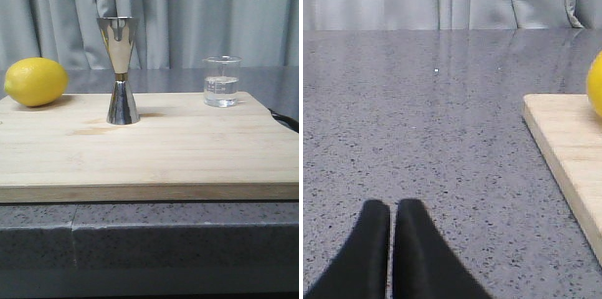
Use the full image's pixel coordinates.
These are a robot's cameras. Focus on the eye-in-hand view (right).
Range to the spot at pixel (364, 296)? Answer in a sentence.
Answer:
From the lens, the spot at pixel (364, 296) is about 7.6 cm away.
For this photo, is the spot at pixel (435, 297) or the spot at pixel (515, 115) closer to the camera? Answer in a sentence.
Answer:
Comparing the spot at pixel (435, 297) with the spot at pixel (515, 115), the nearer to the camera is the spot at pixel (435, 297).
What depth does the camera see the spot at pixel (313, 296) at? Answer in a sentence.
Answer:
The distance from the camera to the spot at pixel (313, 296) is 7.5 cm.
which one closer to camera, the spot at pixel (457, 144) or the spot at pixel (596, 7)? Answer in a sentence.
Answer:
From the camera's viewpoint, the closer of the spot at pixel (457, 144) and the spot at pixel (596, 7) is the spot at pixel (457, 144).
